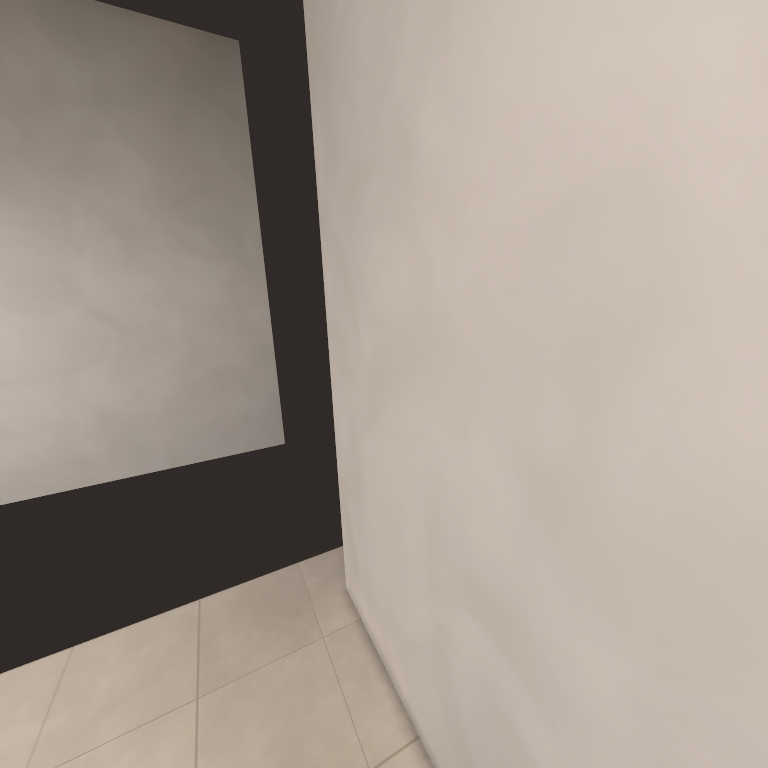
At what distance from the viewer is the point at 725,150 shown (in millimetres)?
246

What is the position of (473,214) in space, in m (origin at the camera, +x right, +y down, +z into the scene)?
(0.126, -0.239, 0.474)

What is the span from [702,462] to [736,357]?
0.091 m

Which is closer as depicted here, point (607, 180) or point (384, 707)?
point (607, 180)

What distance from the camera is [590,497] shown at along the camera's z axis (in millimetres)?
378

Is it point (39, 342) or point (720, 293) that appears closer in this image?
point (720, 293)

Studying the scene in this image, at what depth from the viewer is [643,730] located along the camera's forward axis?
362mm

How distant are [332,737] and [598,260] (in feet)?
4.282

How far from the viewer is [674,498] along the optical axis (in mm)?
306

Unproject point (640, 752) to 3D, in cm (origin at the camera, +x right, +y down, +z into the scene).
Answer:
(28.1, 40.3, 36.9)

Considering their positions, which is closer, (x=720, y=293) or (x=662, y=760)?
(x=720, y=293)

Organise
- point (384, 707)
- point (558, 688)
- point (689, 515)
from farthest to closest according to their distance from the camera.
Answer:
point (384, 707) > point (558, 688) > point (689, 515)

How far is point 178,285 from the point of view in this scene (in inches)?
89.32

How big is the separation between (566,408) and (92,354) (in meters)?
2.713

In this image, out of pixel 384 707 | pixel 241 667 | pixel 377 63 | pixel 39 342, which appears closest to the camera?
pixel 377 63

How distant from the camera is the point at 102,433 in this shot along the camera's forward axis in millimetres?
2249

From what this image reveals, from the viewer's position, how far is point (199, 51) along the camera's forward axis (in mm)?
2066

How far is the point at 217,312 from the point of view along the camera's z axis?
7.901 feet

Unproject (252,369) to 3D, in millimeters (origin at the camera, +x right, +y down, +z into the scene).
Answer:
(-1015, -112, 2599)

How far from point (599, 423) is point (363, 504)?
2.759 feet

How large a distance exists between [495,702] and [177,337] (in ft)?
8.322

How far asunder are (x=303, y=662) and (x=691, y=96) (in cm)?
153.1

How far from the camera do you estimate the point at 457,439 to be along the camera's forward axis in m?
0.582
